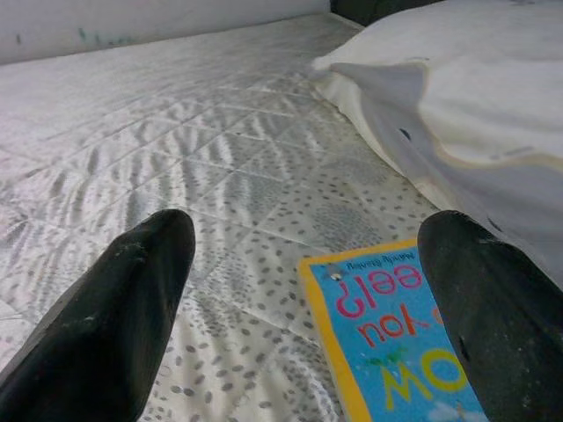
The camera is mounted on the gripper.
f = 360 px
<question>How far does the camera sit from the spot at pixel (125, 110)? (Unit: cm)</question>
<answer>approximately 70.9 centimetres</answer>
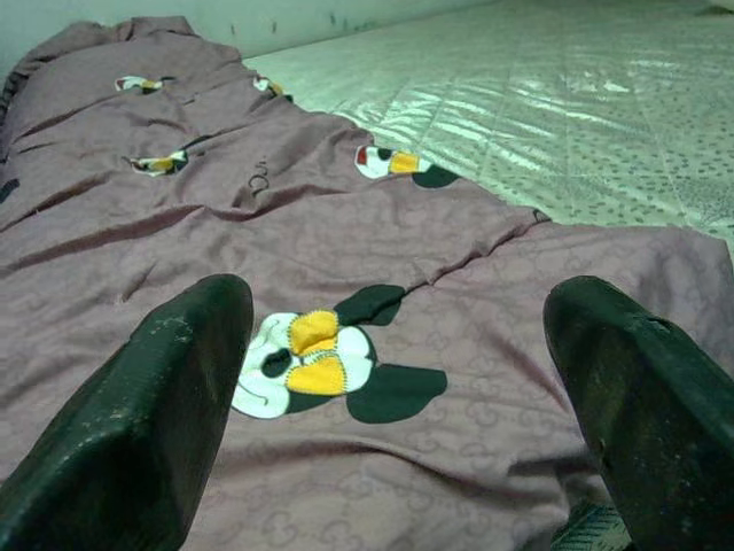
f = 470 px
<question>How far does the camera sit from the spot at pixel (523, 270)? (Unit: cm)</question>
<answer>approximately 31.7 centimetres</answer>
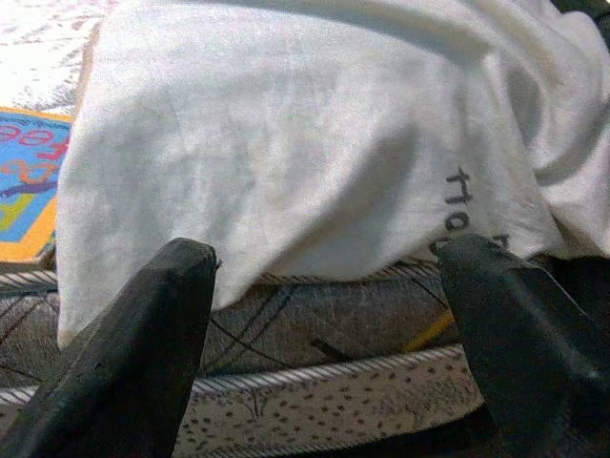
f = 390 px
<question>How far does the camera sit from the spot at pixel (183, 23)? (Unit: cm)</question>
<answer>approximately 19.8 centimetres</answer>
